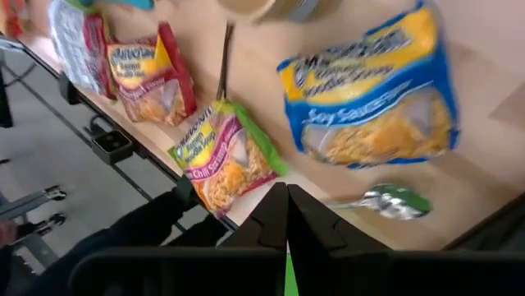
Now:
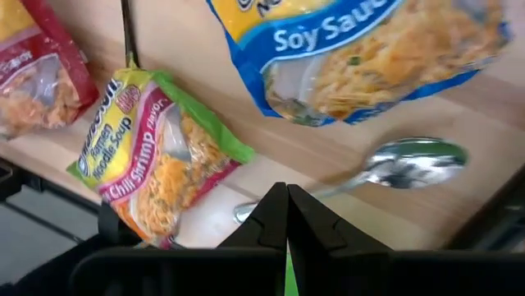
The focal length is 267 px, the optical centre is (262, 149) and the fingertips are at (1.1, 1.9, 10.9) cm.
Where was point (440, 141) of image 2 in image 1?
[414, 192]
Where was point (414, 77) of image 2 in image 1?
[391, 152]
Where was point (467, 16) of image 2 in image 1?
[418, 130]
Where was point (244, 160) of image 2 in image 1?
[281, 173]
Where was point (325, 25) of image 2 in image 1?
[340, 113]
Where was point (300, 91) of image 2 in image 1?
[319, 146]
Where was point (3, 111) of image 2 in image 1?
[142, 110]
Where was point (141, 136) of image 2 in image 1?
[220, 144]
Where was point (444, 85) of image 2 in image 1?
[412, 160]
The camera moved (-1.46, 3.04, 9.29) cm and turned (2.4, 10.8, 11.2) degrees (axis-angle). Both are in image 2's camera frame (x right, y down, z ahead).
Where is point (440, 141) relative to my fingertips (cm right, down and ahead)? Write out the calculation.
Match in image 1: (414, 192)
Lens distortion: small
Without the rotation = (414, 192) rotated by (-2.4, -10.8, -11.2) degrees = (360, 176)
Parallax in x = 360 − 440 = -80 px
Pixels from centre = 360 − 262 = 98 px
Depth = (focal length × move right − pixels from centre × move ahead) / parallax = (267 × (-1.46) − 98 × 9.29) / (-80) = (-389.82 − 910.42) / (-80) = -1300.24 / (-80) = 16.3 cm
Right of the camera = (x − centre x) × depth / focal length = (440 − 262) × 16.3 / 267 = 10.9 cm
Down from the camera = (y − centre y) × depth / focal length = (141 − 149) × 16.3 / 267 = -0.5 cm
From the fingertips = (right, down, depth) − fingertips = (10.9, -0.5, 16.3) − (1.1, 1.9, 10.9) = (9.8, -2.4, 5.4) cm
Is that point where the fingertips would close? no
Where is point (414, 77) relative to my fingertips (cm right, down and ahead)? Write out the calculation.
Match in image 1: (391, 152)
Lens distortion: small
Without the rotation = (391, 152) rotated by (-2.4, -10.8, -11.2) degrees = (333, 144)
Parallax in x = 333 − 414 = -81 px
Pixels from centre = 333 − 262 = 71 px
Depth = (focal length × move right − pixels from centre × move ahead) / parallax = (267 × (-1.46) − 71 × 9.29) / (-81) = (-389.82 − 659.59) / (-81) = -1049.41 / (-81) = 13.0 cm
Right of the camera = (x − centre x) × depth / focal length = (414 − 262) × 13.0 / 267 = 7.4 cm
Down from the camera = (y − centre y) × depth / focal length = (77 − 149) × 13.0 / 267 = -3.5 cm
From the fingertips = (right, down, depth) − fingertips = (7.4, -3.5, 13.0) − (1.1, 1.9, 10.9) = (6.3, -5.4, 2.1) cm
Is that point where the fingertips would close? no
